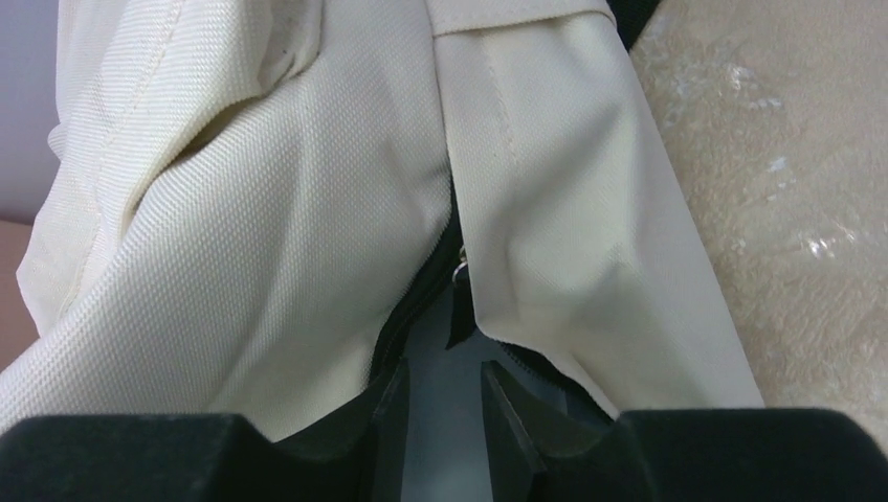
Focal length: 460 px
Input: How far must I push the gripper forward so the fingertips line up with the bag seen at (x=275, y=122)? Give it in cm. A rough figure will do. Don't use digits.
Output: One centimetre
Input: In which direction and by how much should the end effector translate sideways to align with the bag? Give it in cm. A rough figure will do. Don't use digits.
Output: Left by four centimetres
